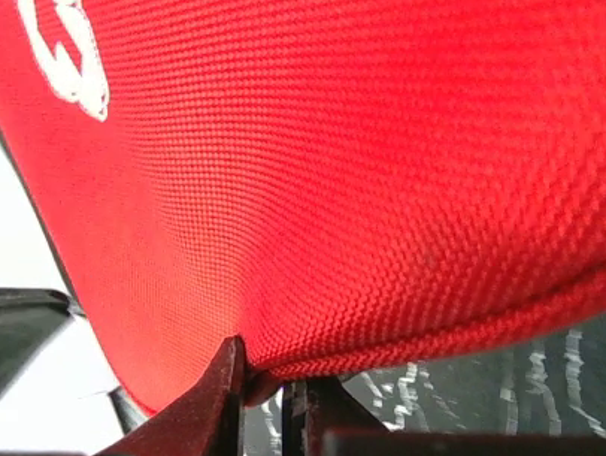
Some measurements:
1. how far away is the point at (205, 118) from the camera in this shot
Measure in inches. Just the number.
5.1
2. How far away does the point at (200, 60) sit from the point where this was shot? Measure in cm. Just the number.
12.3
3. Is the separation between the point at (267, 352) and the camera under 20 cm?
yes
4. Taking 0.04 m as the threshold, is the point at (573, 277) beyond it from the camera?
yes
